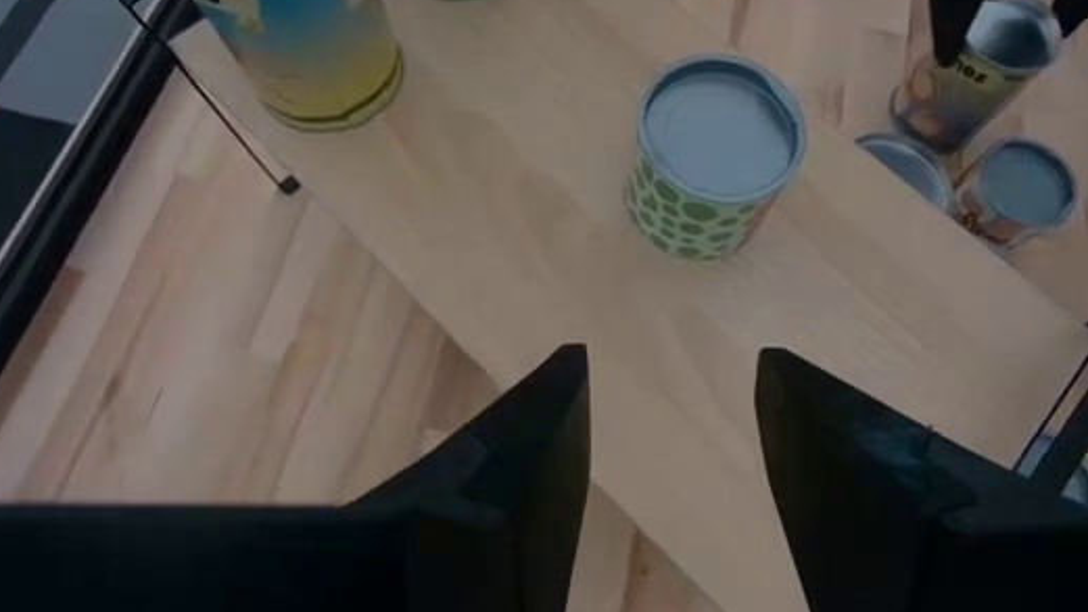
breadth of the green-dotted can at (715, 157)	2.3 inches
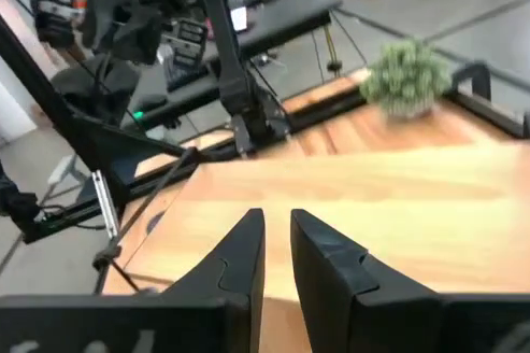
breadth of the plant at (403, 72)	4.8 inches
